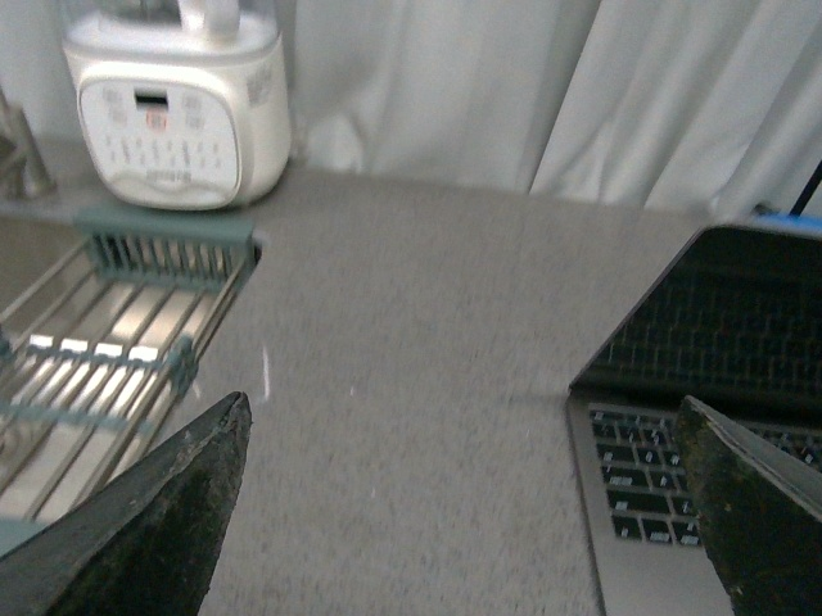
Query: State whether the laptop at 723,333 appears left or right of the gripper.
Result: right
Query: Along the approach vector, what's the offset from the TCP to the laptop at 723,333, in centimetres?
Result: 18.3
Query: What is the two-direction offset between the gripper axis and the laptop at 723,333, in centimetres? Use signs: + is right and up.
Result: (18.0, -9.7)
